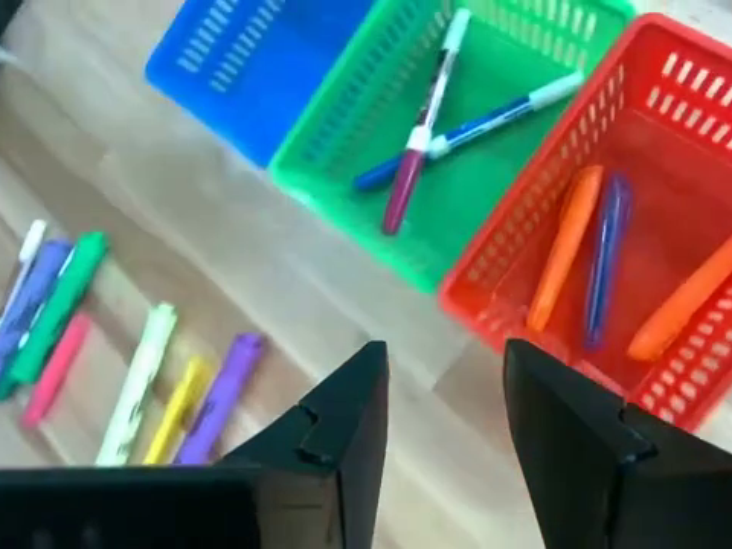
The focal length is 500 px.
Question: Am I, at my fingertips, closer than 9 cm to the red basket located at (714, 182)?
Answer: no

